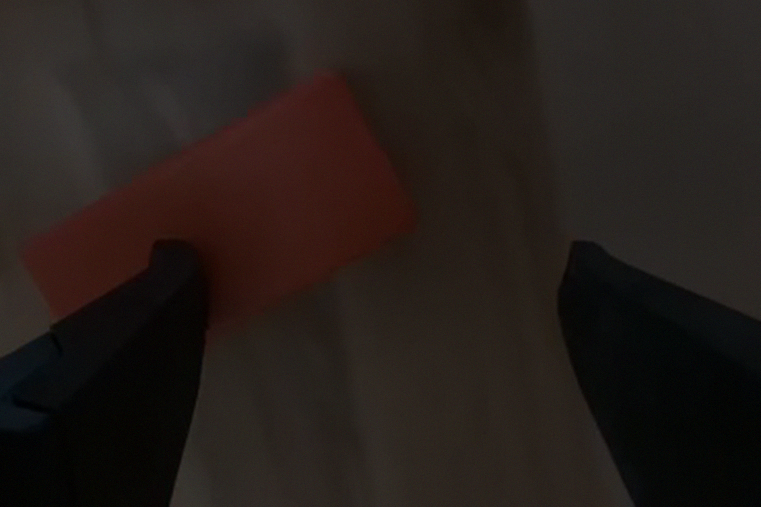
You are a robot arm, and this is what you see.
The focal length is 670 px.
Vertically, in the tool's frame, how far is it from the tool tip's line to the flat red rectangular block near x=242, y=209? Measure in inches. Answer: 0.6 in up.
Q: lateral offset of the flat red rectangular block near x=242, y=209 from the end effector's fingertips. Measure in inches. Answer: 0.8 in left.
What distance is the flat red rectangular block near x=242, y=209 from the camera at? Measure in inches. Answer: 3.9 in.
